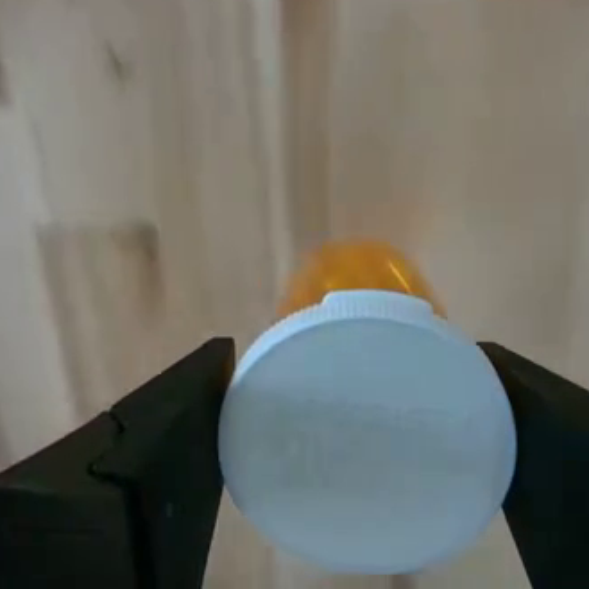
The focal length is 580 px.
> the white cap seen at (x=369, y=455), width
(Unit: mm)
44 mm
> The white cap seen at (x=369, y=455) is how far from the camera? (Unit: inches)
That's 3.3 in.
